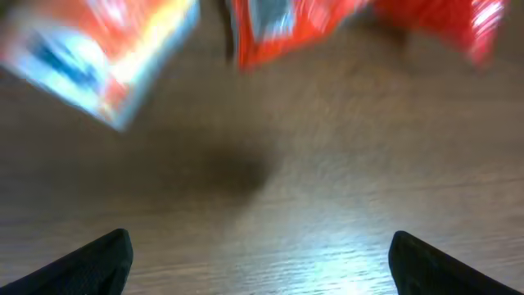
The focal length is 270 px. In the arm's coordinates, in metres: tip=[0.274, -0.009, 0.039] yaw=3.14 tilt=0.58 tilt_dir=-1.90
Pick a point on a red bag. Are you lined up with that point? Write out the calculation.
Red bag: pixel (463, 20)
Spot straight below the gripper: (241, 222)
Offset right in the picture ≈ 0.092 m
Offset up in the picture ≈ 0.093 m
Picture right, in the arm's axes = (cos(yaw), sin(yaw)) = (cos(3.14), sin(3.14)) = (-1.000, 0.002)
Picture up, in the arm's axes = (-sin(yaw), cos(yaw)) = (-0.002, -1.000)
Move = offset right × picture right + offset up × picture up = 0.092 × (-1.000, 0.002) + 0.093 × (-0.002, -1.000) = (-0.092, -0.093) m
Goal = tip + move = (0.274, -0.009) + (-0.092, -0.093) = (0.182, -0.102) m
Distance to move = √((-0.092)² + (-0.093)²) = 0.131 m
Lined up (within 0.02 m)? 0.131 ≥ 0.02, so no
